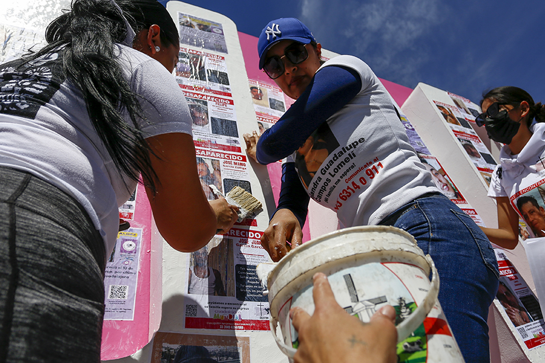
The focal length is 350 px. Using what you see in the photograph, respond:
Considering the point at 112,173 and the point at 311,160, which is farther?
the point at 311,160

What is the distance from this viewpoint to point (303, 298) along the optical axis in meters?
0.54

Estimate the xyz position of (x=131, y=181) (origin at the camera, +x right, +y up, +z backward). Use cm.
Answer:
(-29, 0, -75)

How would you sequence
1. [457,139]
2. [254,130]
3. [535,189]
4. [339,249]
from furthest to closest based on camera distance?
[457,139] > [254,130] > [535,189] > [339,249]

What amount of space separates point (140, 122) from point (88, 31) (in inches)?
9.6

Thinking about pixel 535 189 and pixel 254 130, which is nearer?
pixel 535 189

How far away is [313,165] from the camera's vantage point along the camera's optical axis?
41.5 inches

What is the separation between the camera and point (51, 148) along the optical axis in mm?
541

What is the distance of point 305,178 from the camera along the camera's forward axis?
43.9 inches

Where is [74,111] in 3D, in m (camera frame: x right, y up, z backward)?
(-0.33, 0.12, -0.61)

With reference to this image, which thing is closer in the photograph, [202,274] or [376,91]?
[376,91]

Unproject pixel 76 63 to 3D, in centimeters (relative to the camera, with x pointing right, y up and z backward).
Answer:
(-36, 22, -65)

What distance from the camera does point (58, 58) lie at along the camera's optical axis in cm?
67

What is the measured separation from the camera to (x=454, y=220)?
79 cm

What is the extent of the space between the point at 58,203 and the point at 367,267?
46 cm

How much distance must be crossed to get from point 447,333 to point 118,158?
60cm

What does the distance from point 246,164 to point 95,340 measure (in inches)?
50.1

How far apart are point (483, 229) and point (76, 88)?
6.46 ft

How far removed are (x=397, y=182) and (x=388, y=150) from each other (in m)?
0.10

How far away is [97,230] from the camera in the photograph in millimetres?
586

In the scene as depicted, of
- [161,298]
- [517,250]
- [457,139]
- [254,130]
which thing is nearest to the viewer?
[161,298]

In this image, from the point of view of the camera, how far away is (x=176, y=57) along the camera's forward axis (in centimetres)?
109

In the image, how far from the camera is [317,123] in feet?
3.25
